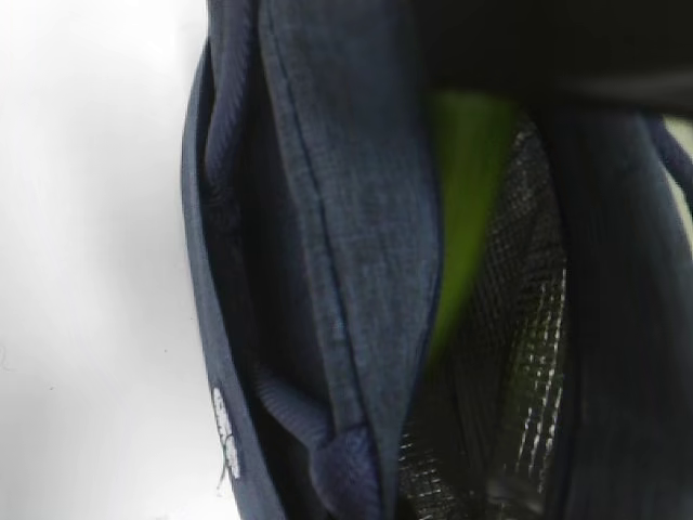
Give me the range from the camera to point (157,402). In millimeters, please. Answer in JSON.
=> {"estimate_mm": 313}
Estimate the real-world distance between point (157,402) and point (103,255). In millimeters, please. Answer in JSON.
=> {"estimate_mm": 93}
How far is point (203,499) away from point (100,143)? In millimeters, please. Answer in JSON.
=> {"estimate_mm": 220}
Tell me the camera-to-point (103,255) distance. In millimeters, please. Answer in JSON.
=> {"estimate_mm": 321}
